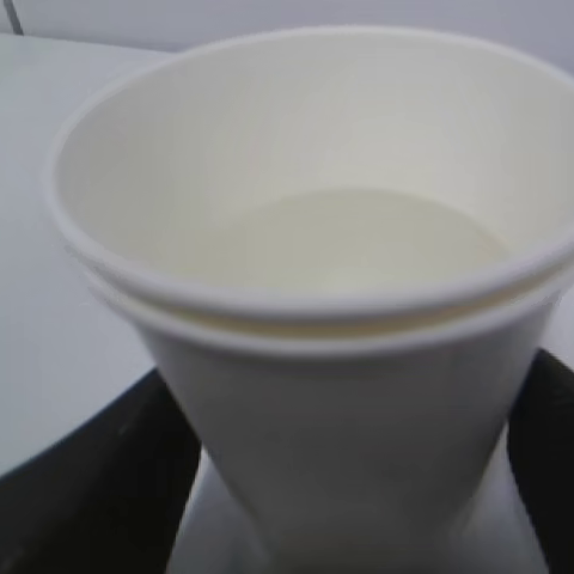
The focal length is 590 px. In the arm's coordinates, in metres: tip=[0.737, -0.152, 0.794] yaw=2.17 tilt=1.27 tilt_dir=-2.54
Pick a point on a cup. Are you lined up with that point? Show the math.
Cup: pixel (340, 224)
Going straight down, the gripper lands at: (355, 458)
Offset right in the picture ~ -0.002 m
Offset up in the picture ~ 0.023 m
Picture right, in the arm's axes = (cos(yaw), sin(yaw)) = (cos(2.17), sin(2.17)) = (-0.564, 0.826)
Picture up, in the arm's axes = (-sin(yaw), cos(yaw)) = (-0.826, -0.564)
Move = offset right * picture right + offset up * picture up = -0.002 * (-0.564, 0.826) + 0.023 * (-0.826, -0.564) = (-0.018, -0.015) m
Goal = tip + move = (0.737, -0.152) + (-0.018, -0.015) = (0.719, -0.167) m
Length of the move = sqrt((-0.018)**2 + (-0.015)**2) = 0.023 m
Lined up (within 0.02 m)? 0.023 >= 0.02, so no
